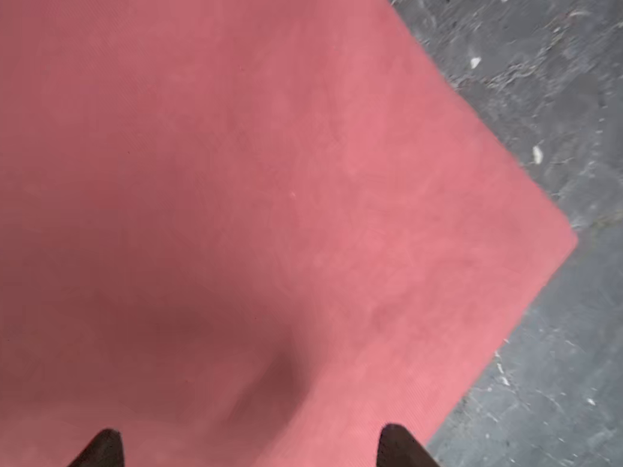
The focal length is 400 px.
Looking through the camera, point x=268, y=204 is about 12.4 cm away.
From the lens, point x=270, y=1 is about 11.8 cm away.
Seen from the camera, point x=580, y=66 lies at a depth of 18.5 cm.
The camera sees point x=143, y=307 at a depth of 12.1 cm.
Of point x=210, y=228 and point x=438, y=50, nearest the camera position is point x=210, y=228.
Looking through the camera, point x=571, y=246 is about 16.7 cm away.
